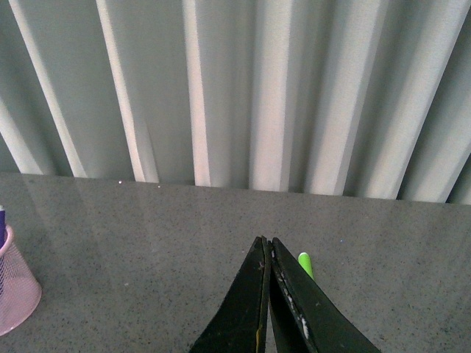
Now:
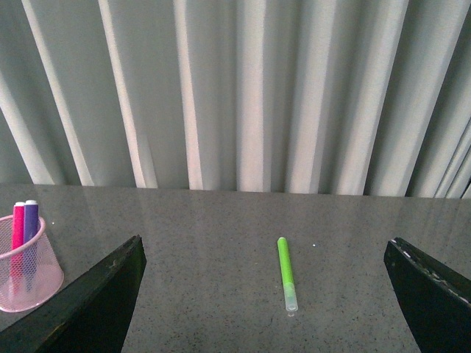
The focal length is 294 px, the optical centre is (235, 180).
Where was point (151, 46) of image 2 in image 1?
[152, 14]
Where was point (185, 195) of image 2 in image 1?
[190, 192]
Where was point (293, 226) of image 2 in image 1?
[316, 236]
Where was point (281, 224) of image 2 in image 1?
[302, 234]
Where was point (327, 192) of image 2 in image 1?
[353, 194]
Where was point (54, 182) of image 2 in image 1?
[42, 172]
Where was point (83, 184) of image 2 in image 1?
[75, 175]
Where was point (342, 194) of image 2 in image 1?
[372, 197]
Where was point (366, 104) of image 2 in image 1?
[412, 93]
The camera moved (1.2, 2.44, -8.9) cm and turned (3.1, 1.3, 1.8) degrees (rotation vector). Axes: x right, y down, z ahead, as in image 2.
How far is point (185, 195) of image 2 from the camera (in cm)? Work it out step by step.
Match in image 1: (190, 192)
Lens distortion: small
Without the rotation = (190, 192) rotated by (-3.1, -1.3, -1.8) degrees = (184, 210)
Shift in y = 210 - 195 = 15 px
Pixels from centre = 210 - 180 = 30 px
Depth = (focal length * move down - pixels from centre * move ahead) / shift = (294 * 2.44 - 30 * (-8.9)) / 15 = (717.36 - (-267)) / 15 = 984.36 / 15 = 65.6 cm
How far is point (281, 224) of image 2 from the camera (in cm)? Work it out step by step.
Match in image 1: (302, 234)
Lens distortion: small
Without the rotation = (302, 234) rotated by (-3.1, -1.3, -1.8) degrees = (298, 248)
Shift in y = 248 - 224 = 24 px
Pixels from centre = 248 - 180 = 68 px
Depth = (focal length * move down - pixels from centre * move ahead) / shift = (294 * 2.44 - 68 * (-8.9)) / 24 = (717.36 - (-605.2)) / 24 = 1322.56 / 24 = 55.1 cm
